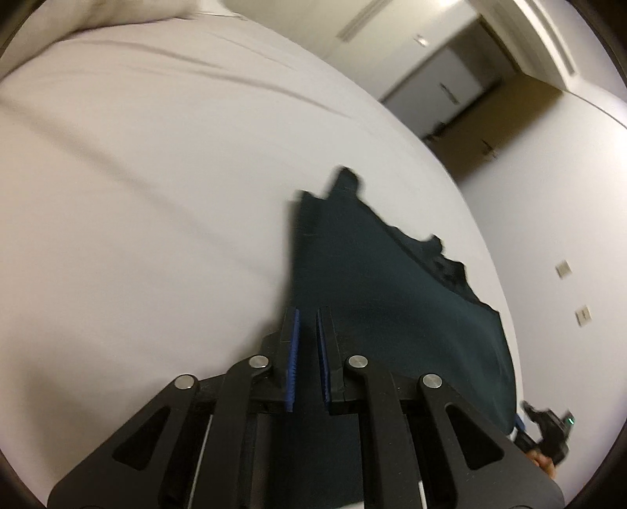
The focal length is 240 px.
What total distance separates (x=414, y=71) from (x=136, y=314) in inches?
119.81

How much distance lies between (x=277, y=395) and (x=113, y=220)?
0.140 metres

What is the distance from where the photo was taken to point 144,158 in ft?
0.491

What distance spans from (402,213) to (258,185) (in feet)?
0.886

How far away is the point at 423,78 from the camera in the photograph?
2381 millimetres

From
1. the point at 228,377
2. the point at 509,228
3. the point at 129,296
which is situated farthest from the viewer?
the point at 509,228

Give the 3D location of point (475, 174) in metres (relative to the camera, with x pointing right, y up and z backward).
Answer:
(1.682, 0.829, -1.932)

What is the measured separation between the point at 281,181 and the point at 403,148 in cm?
64.2

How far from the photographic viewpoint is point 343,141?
40.0 centimetres

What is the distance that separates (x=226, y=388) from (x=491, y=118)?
299.0cm

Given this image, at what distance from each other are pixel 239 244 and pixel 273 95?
31.5 cm

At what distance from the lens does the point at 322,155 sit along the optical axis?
1.051 ft

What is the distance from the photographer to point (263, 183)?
8.58 inches

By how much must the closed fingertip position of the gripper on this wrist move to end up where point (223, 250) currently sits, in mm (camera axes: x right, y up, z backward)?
(-58, 38, -28)

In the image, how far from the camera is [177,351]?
0.108m

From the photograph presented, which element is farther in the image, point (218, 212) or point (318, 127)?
point (318, 127)

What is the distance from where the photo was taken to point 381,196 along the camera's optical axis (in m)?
0.369

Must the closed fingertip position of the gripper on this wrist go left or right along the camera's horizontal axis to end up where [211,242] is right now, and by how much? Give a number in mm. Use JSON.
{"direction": "left", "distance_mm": 66}

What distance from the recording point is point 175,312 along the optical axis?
11.8 centimetres

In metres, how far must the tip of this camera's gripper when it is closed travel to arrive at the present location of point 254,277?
0.053

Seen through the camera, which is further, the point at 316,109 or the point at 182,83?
the point at 316,109

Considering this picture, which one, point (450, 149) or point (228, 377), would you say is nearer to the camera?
point (228, 377)

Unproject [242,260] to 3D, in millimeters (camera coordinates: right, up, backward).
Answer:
(-46, -3, -164)

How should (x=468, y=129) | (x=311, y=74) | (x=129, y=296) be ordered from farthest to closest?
1. (x=468, y=129)
2. (x=311, y=74)
3. (x=129, y=296)

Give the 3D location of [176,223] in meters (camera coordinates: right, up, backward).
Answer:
(-0.089, 0.022, -0.145)

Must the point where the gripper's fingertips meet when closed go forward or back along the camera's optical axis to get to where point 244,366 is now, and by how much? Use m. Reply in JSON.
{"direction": "back", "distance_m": 0.055}

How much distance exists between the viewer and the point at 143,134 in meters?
0.158
